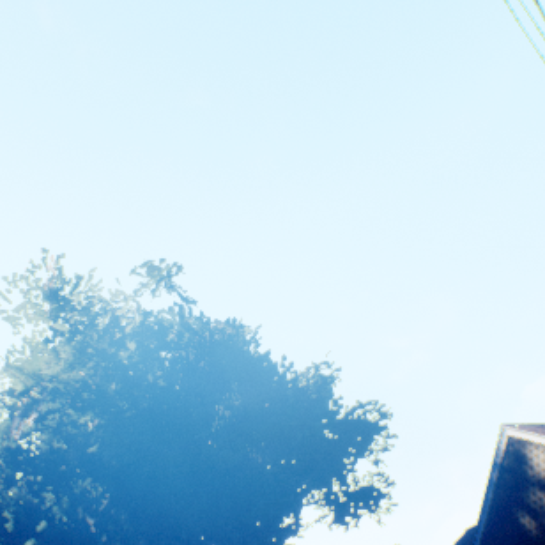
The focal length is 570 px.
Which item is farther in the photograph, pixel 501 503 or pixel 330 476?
pixel 330 476

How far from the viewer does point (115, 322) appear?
32.5 m

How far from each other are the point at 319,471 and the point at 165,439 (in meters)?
12.1

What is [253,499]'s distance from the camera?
3594cm

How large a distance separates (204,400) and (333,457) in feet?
43.4

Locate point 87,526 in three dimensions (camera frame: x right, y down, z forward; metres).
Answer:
(-9.26, 12.81, 26.15)

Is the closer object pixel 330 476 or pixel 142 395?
pixel 142 395

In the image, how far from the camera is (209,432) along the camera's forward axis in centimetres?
3411

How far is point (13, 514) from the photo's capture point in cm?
2645

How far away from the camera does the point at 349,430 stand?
128 ft

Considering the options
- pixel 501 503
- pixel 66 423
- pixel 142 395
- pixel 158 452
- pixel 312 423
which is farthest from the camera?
pixel 312 423

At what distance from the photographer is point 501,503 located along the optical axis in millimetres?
23712

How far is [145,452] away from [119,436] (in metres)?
2.48

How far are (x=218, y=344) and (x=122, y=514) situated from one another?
13.2m

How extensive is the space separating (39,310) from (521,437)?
25.4 m

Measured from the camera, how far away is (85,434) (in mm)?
26643

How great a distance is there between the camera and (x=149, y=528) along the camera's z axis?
28.3 metres

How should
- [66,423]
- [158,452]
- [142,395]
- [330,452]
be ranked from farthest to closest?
[330,452] → [142,395] → [158,452] → [66,423]

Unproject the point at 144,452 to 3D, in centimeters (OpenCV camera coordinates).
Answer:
(-786, 1109, 3259)

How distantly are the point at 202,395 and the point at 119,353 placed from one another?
235 inches

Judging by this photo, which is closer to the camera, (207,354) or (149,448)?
(149,448)

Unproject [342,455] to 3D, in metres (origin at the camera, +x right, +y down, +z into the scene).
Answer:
(4.61, 12.96, 38.69)

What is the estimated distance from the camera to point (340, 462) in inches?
1512
